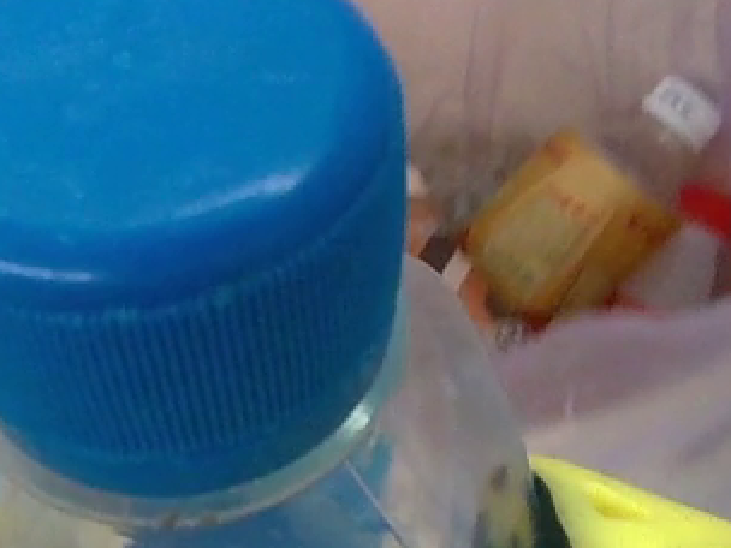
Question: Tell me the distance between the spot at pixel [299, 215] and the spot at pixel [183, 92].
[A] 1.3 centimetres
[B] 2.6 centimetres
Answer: [A] 1.3 centimetres

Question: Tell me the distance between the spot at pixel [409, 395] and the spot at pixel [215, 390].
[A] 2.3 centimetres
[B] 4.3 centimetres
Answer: [A] 2.3 centimetres

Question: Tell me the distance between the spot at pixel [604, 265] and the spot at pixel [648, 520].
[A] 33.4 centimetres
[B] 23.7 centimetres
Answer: [A] 33.4 centimetres

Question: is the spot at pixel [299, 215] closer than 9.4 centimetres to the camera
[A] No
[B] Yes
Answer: [B] Yes

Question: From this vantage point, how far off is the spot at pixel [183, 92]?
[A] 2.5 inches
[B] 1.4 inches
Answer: [A] 2.5 inches

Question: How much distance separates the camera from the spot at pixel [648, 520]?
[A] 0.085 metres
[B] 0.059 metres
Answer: [A] 0.085 metres

